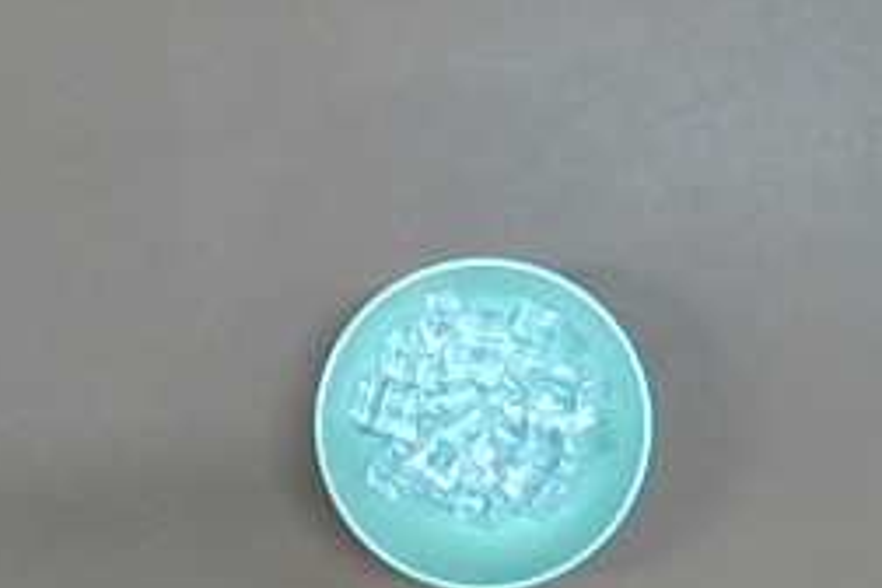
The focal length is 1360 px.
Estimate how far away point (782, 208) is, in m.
0.58
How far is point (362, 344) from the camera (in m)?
0.55
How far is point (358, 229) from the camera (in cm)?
58.4
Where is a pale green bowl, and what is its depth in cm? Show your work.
Position in the image: (439, 551)
Endpoints: (316, 427), (649, 427)
Span in the image = 649 - 316 = 333 px
True span ~ 13.6 cm
Distance from the camera = focal length * true span / span in the image = 1360 * 13.6 / 333 = 55.5 cm
